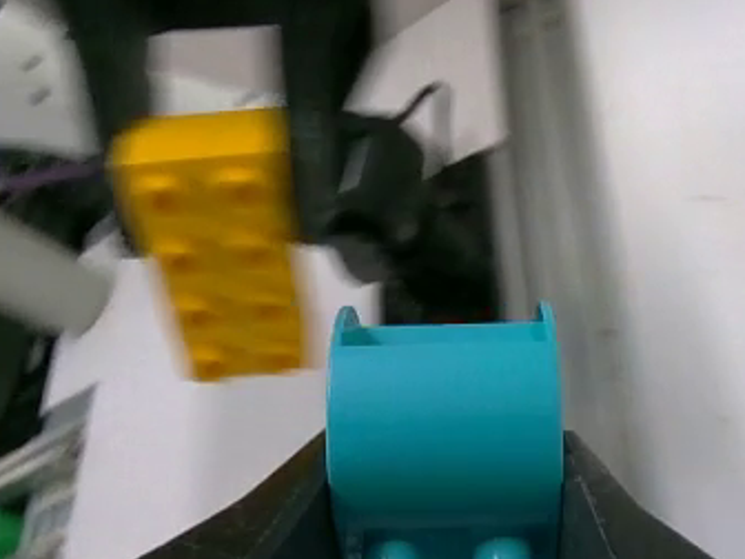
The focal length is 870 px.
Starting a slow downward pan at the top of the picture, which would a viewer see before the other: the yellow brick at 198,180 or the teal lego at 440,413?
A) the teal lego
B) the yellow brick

B

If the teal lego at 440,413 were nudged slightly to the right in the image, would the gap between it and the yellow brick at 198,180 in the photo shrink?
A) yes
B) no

B

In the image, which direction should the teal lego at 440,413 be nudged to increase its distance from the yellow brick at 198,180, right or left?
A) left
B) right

B

